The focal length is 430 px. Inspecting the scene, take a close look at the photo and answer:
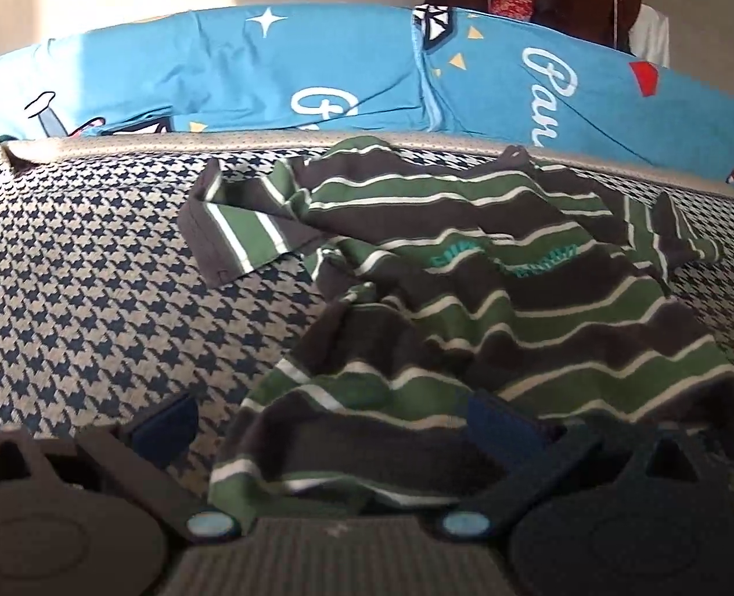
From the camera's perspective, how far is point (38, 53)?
40.7 cm

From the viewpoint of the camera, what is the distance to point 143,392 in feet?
0.718

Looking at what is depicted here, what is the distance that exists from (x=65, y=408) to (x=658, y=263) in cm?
47.3

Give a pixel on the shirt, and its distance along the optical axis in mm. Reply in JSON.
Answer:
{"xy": [491, 300], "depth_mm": 278}

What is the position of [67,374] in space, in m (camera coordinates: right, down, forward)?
(-0.185, 0.048, 0.220)

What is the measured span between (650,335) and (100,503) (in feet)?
0.943

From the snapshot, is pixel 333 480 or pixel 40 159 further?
pixel 40 159

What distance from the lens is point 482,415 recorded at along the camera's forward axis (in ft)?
0.387

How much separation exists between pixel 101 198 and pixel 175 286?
0.170 m

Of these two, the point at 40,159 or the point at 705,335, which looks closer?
the point at 705,335

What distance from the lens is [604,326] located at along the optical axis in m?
0.252

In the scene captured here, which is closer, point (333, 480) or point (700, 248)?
point (333, 480)

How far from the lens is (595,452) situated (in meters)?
0.079

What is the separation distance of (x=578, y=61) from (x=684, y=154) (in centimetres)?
24.0

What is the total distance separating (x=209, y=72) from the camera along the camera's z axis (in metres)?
0.453

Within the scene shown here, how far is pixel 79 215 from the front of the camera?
13.74 inches

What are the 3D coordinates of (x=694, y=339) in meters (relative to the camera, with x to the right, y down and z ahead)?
(0.201, 0.025, 0.208)

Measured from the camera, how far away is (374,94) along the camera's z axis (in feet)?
1.575
